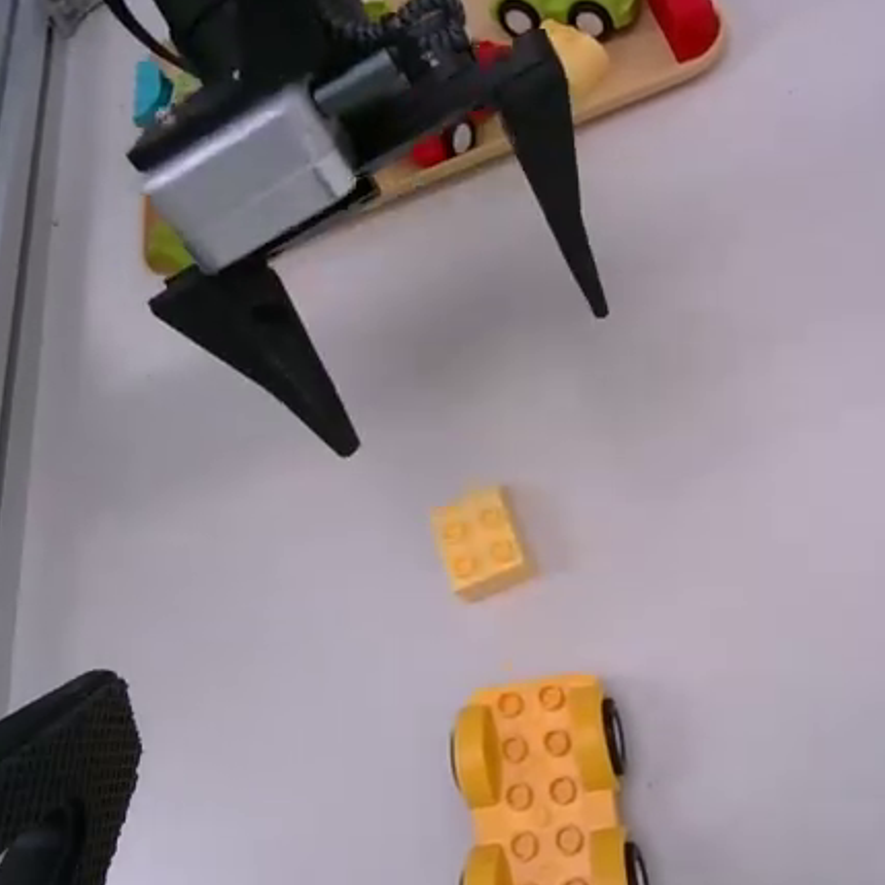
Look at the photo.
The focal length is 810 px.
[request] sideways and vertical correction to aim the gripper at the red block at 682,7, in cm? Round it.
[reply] For a straight-on approach to the red block at 682,7, shift the end effector 9 centimeters to the right and 8 centimeters up.
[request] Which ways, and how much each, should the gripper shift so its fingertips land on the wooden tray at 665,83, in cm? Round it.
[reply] The arm brings its fingertips to the wooden tray at 665,83 by translating the gripper 8 centimeters to the right, 4 centimeters up and 42 centimeters forward.
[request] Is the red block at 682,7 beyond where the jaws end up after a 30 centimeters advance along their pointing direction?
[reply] Yes.
